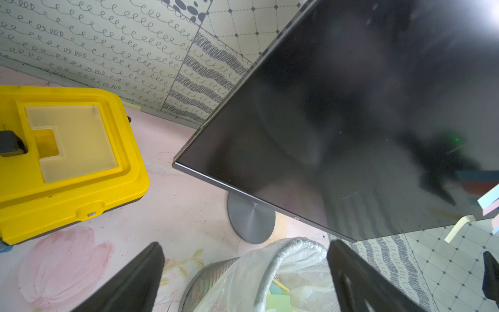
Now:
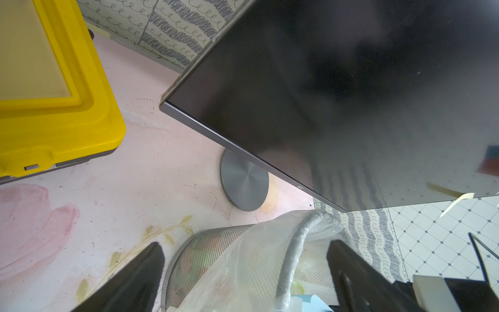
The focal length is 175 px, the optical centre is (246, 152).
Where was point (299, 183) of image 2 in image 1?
[295, 215]
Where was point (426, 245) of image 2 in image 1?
[454, 277]
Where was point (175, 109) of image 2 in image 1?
[184, 167]
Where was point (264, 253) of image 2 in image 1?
[250, 274]
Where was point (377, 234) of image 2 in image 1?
[399, 265]
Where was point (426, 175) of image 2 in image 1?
[407, 200]
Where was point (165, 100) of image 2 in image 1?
[176, 161]
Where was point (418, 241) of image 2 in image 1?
[444, 272]
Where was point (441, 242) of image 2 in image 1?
[469, 272]
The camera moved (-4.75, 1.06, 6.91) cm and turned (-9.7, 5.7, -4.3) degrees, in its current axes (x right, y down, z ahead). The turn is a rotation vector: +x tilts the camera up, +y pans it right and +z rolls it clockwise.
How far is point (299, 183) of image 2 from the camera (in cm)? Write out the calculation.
Same point in image 1: (295, 215)
Lens distortion: small
Corrected for the turn = (295, 215) rotated by (9.7, -5.7, 4.3) degrees = (271, 185)
Disparity in x = 271 − 299 = -28 px
Pixels from centre = 271 − 246 = 25 px
Depth = (focal length × move right − pixels from centre × move ahead) / disparity = (175 × (-4.75) − 25 × 6.91) / (-28) = (-831.25 − 172.75) / (-28) = -1004 / (-28) = 35.9 cm
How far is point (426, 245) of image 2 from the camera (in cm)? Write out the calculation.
Same point in image 1: (454, 277)
Lens distortion: small, but non-square pixels can throw off triangulation
Depth ≈ 58.3 cm
